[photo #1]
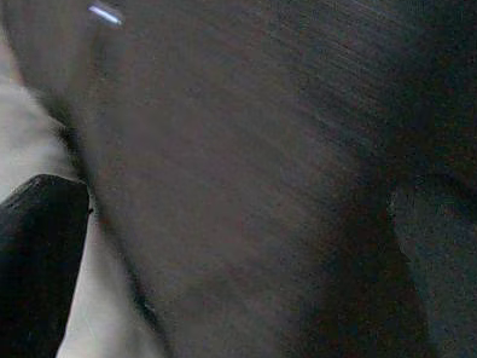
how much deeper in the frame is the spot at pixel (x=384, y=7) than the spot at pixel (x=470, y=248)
0.065 metres
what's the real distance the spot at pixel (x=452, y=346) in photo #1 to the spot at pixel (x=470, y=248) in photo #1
0.018 metres
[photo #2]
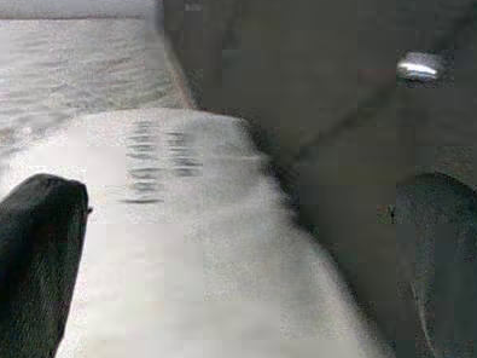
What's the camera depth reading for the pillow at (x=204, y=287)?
0.359 metres
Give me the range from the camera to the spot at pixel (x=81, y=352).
0.329 metres
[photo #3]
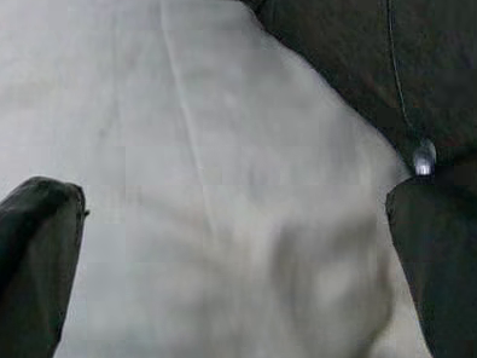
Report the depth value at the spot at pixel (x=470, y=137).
0.220 metres
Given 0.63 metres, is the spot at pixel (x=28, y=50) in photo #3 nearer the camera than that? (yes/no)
yes
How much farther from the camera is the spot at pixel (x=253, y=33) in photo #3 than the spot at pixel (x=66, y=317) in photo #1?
0.260 metres
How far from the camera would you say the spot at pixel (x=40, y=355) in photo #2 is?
0.077 metres
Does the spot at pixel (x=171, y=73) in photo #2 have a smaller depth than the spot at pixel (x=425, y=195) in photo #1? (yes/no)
no
